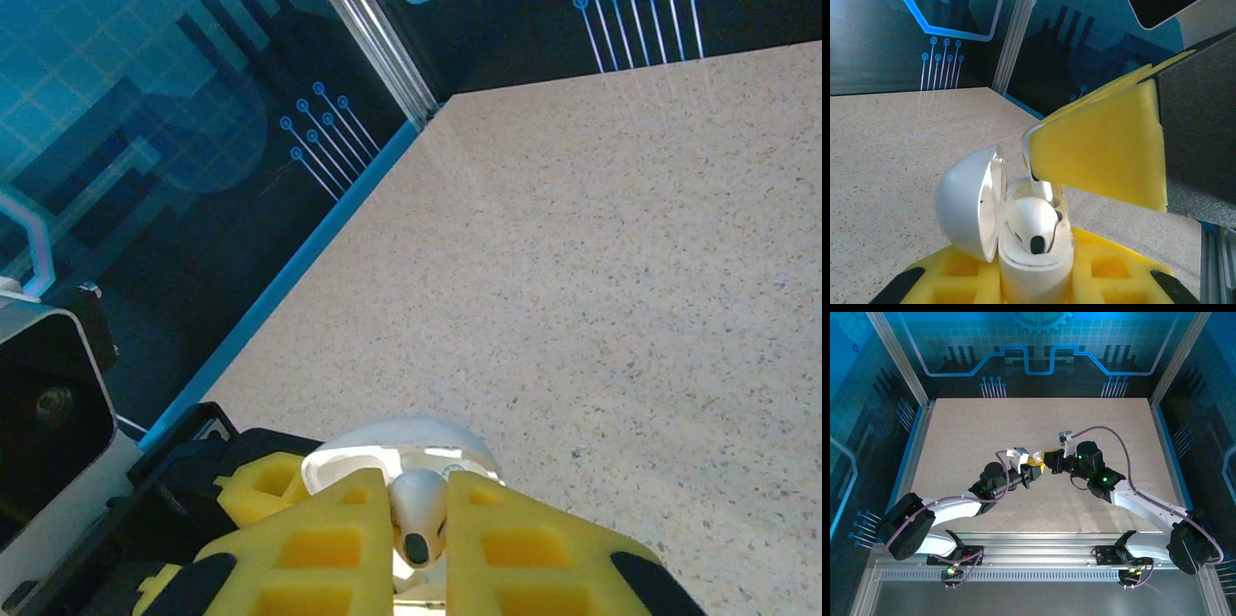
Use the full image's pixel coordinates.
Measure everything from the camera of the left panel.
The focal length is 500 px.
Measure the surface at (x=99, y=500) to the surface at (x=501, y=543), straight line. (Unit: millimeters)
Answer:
127 mm
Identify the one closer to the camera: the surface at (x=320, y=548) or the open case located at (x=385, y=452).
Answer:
the surface at (x=320, y=548)
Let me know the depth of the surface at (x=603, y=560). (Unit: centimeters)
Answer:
6.0 cm
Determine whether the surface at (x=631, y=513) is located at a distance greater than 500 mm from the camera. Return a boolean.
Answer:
false
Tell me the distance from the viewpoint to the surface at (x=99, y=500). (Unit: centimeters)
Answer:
14.2 cm
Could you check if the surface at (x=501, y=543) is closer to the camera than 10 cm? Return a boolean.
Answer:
true
